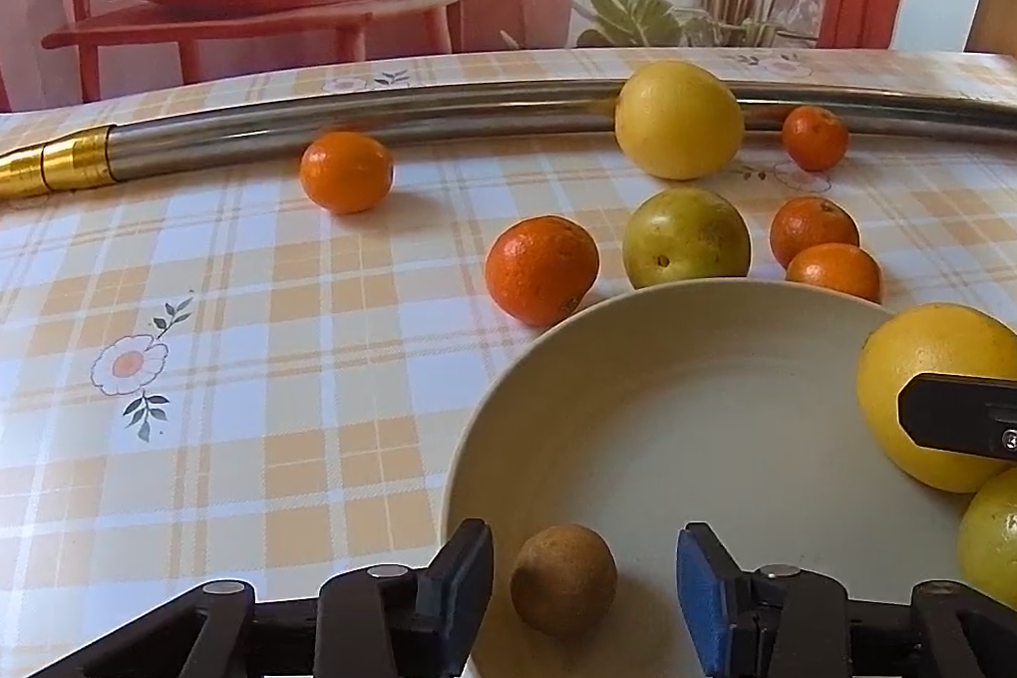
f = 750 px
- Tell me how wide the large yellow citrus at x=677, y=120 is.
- about 6.0 cm
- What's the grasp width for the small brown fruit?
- about 2.5 cm
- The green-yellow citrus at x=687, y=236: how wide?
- about 4.4 cm
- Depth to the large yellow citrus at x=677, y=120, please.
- about 31.6 cm
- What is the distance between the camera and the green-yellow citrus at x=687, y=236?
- about 24.9 cm
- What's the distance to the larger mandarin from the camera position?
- about 24.6 cm
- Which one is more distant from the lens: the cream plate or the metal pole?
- the metal pole
